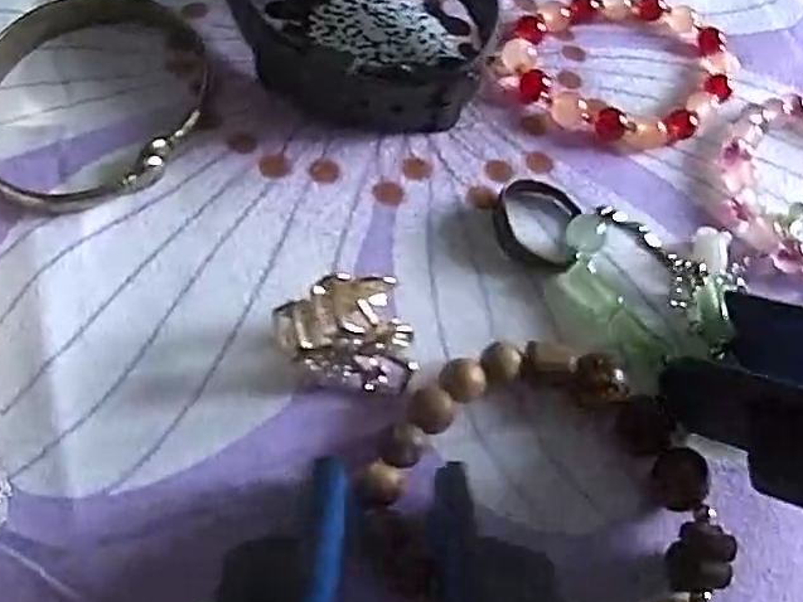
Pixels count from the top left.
Tell me the coordinates of the gold brooch in the camera's frame of reference, where the axes are x forward, y left, z up, in inches.
5.1, 0.3, -0.3
Camera-frame coordinates of the black watch (x forward, y left, z up), in inches?
6.0, -0.2, 1.7
